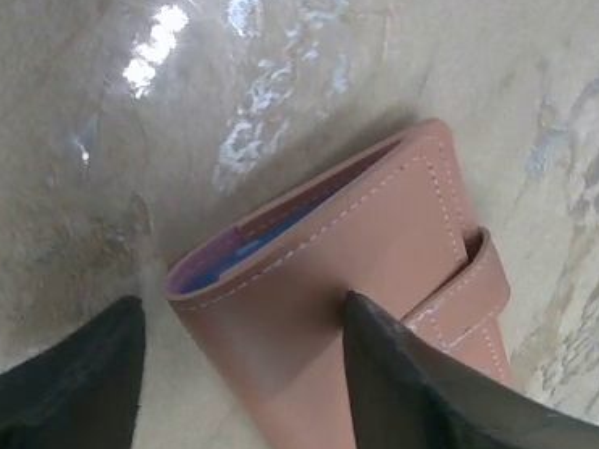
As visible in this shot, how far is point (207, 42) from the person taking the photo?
13.4 centimetres

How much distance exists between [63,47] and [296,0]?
0.169 ft

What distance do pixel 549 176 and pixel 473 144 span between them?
3.6cm

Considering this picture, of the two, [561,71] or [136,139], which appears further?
[561,71]

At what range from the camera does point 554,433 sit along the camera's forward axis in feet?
0.232

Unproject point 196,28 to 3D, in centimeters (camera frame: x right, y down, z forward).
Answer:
(-2.2, -4.1, 13.1)

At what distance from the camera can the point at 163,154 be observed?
0.137 metres

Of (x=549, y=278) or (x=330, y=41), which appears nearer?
(x=330, y=41)

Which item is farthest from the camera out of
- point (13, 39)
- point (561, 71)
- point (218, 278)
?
point (561, 71)

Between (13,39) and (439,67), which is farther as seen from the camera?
(439,67)

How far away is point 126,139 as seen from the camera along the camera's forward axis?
5.20 inches

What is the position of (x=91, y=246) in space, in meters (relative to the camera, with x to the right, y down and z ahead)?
(-0.046, 0.005, 0.136)

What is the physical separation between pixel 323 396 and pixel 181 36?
9.3cm

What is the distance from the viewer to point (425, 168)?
0.500 ft

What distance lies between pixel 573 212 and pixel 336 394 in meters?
0.106

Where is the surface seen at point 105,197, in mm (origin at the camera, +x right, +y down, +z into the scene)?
(-42, -6, 134)

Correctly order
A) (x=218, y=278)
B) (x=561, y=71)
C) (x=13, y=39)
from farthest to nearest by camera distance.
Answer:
(x=561, y=71) > (x=218, y=278) > (x=13, y=39)

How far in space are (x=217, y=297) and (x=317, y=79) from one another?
56 mm

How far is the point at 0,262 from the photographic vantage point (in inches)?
5.01

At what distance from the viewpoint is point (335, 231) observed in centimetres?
14.3

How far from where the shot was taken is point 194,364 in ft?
0.528

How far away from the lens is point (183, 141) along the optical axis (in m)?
0.138

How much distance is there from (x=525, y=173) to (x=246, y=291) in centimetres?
10.2
